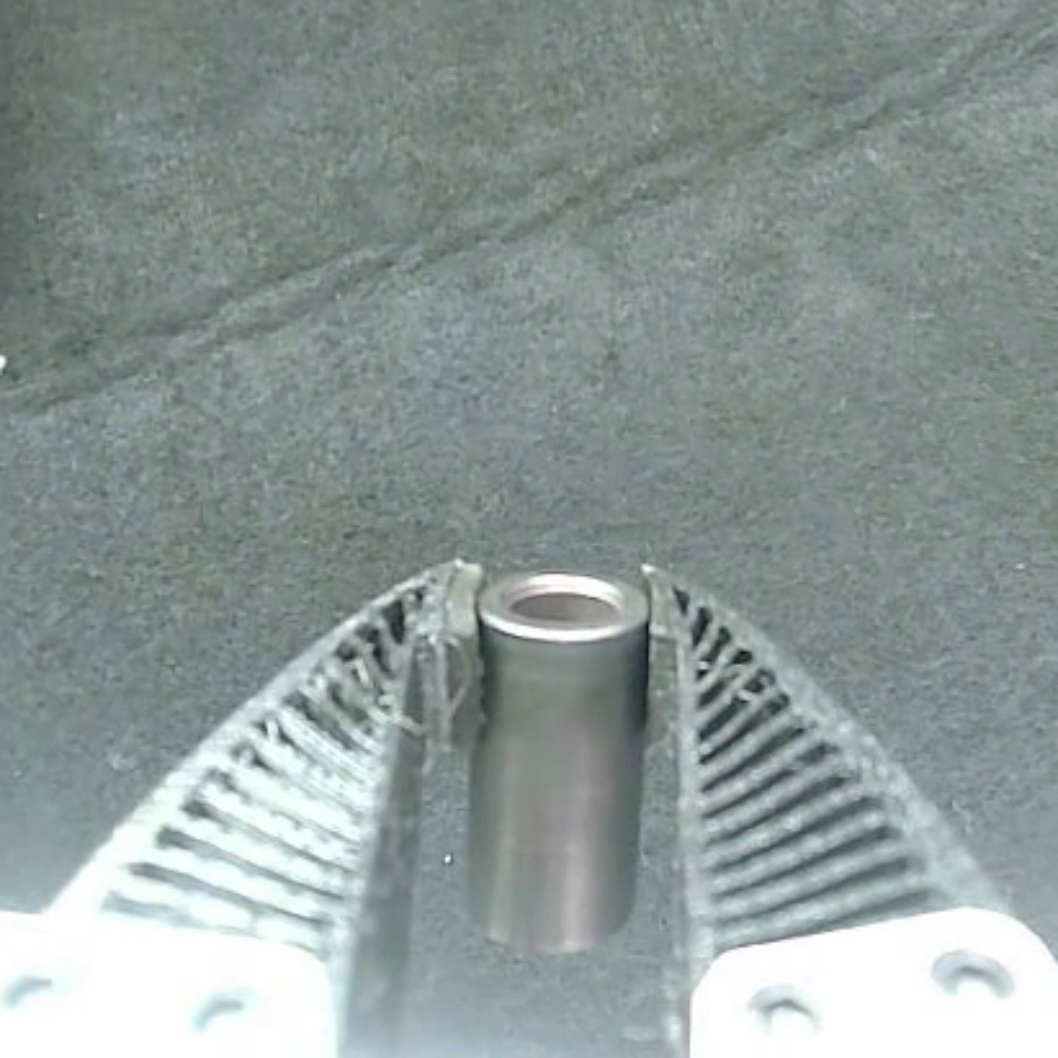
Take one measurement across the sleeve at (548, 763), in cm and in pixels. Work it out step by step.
Physical size ≈ 1.8 cm
Opposite edges: (472, 760), (641, 768)
Size in pixels = √((641 - 472)² + (768 - 760)²) = 169 px
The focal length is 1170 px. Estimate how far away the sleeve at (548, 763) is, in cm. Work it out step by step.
Distance from the camera = focal length · physical size / size in pixels = 1170 · 1.8 / 169 = 12.5 cm
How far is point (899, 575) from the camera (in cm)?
19.8
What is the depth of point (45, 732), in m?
0.222
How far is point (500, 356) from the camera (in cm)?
21.8
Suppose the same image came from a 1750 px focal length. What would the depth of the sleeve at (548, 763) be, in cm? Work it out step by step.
Distance from the camera = focal length · physical size / size in pixels = 1750 · 1.8 / 169 = 18.6 cm
